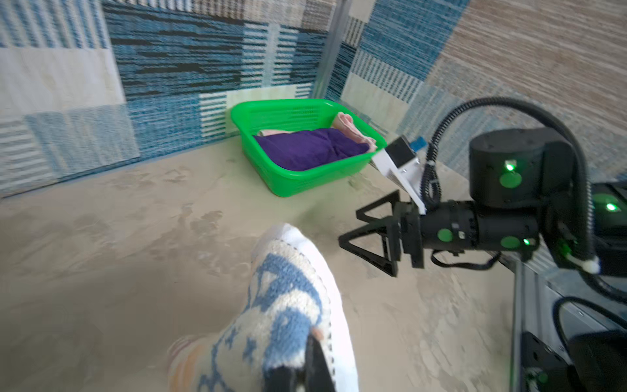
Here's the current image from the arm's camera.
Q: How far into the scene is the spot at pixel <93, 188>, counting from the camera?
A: around 38.6 cm
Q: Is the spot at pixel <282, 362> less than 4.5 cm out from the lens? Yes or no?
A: no
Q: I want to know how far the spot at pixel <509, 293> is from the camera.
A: around 48.2 cm
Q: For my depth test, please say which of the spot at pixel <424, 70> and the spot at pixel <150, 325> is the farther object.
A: the spot at pixel <424, 70>
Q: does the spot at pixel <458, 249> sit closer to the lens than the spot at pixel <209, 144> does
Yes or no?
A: yes
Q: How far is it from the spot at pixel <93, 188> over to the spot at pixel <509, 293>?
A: around 85.6 cm
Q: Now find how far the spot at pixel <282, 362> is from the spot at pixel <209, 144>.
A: around 55.4 cm
